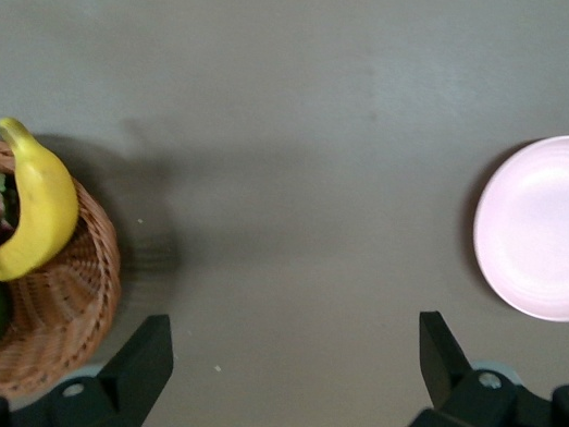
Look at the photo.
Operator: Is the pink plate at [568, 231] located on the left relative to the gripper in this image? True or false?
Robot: false
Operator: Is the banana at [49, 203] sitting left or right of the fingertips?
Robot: left
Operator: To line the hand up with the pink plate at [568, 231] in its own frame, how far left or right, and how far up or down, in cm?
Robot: right by 27.8; down by 4.2
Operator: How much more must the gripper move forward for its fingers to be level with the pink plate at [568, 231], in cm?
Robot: 28.1
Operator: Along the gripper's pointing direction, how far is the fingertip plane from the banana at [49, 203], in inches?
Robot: 7.0
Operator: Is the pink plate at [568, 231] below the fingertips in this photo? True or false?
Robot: false
